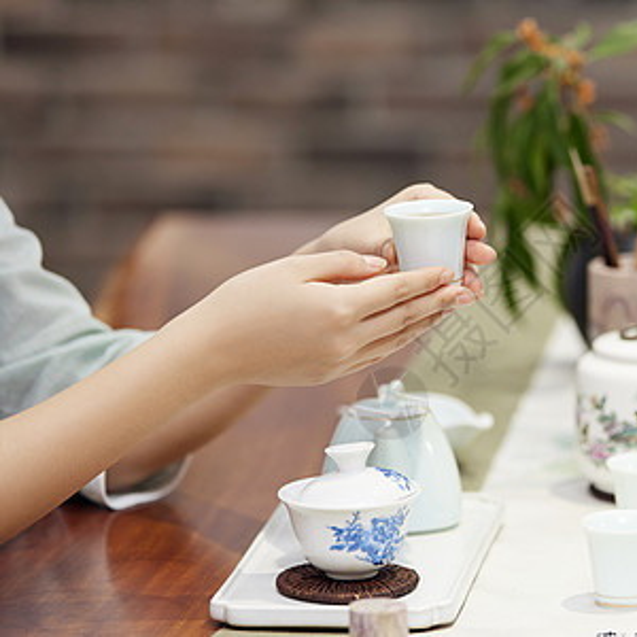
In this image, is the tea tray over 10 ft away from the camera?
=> no
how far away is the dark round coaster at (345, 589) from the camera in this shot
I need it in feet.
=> about 5.0 ft
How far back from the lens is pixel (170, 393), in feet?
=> about 5.0 ft
